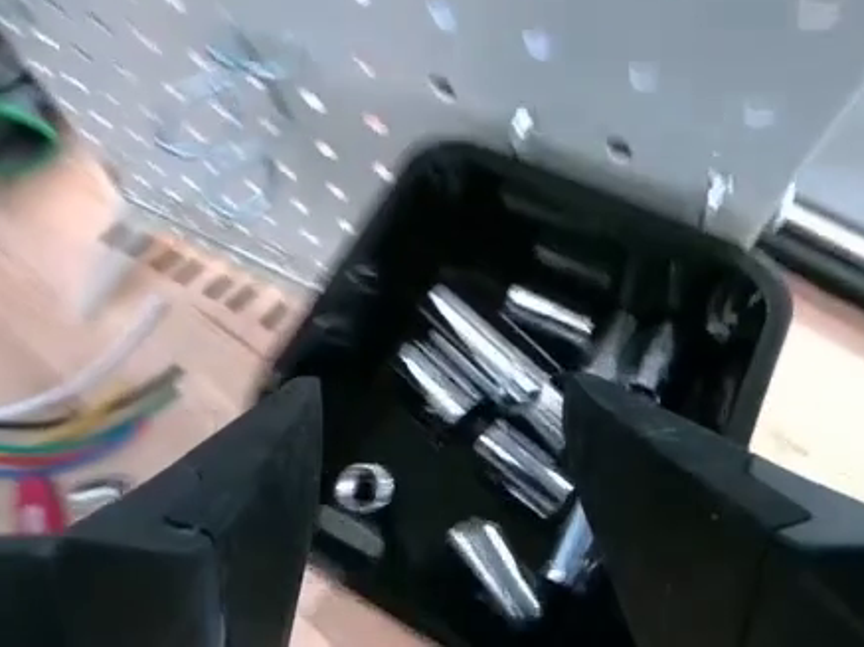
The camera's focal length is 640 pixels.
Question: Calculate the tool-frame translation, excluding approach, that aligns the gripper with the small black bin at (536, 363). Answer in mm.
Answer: To center the small black bin at (536, 363) on the tool axis, the gripper moves 32 mm to the right and 28 mm down.

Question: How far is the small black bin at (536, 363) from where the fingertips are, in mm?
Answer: About 80 mm from the small black bin at (536, 363).

